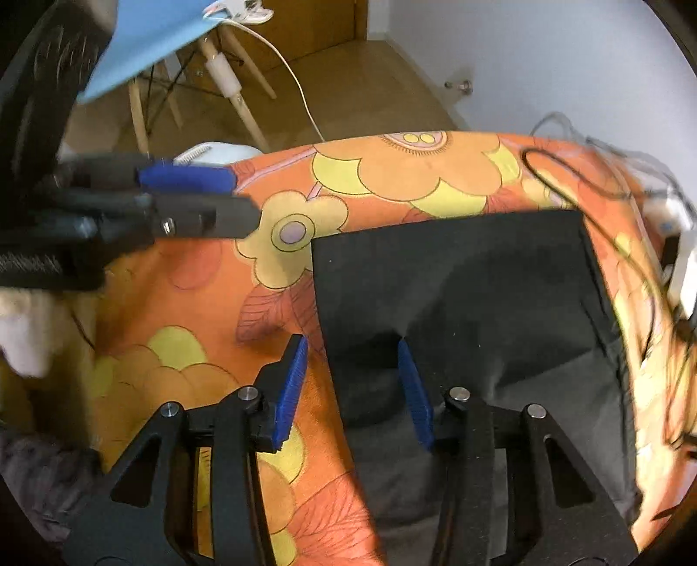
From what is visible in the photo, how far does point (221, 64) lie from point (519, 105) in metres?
0.640

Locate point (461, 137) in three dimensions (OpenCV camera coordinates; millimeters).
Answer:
(94, -118, 192)

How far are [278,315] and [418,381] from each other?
0.081m

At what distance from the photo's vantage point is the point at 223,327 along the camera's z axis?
13.4cm

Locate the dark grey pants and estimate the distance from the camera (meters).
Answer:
(458, 278), 0.137 meters

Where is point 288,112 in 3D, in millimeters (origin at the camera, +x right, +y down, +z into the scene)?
(-196, -522, 726)

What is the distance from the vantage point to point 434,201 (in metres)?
0.164

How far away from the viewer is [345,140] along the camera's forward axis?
7.41 inches

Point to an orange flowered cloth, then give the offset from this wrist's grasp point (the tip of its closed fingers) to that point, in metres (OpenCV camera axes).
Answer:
(391, 174), offset (0.027, -0.106, 0.044)

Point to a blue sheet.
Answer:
[153, 40]

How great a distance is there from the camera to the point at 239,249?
6.02 inches

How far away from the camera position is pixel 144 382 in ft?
0.390

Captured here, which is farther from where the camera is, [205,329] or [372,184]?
[372,184]

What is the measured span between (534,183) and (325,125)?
671mm

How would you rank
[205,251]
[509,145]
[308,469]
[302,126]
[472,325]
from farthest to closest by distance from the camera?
[302,126]
[509,145]
[205,251]
[472,325]
[308,469]

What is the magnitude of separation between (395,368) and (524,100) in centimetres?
62.0

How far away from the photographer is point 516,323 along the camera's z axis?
12.5cm

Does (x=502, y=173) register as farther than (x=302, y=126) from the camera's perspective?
No

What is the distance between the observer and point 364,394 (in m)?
0.115

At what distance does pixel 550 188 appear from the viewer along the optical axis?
0.173m
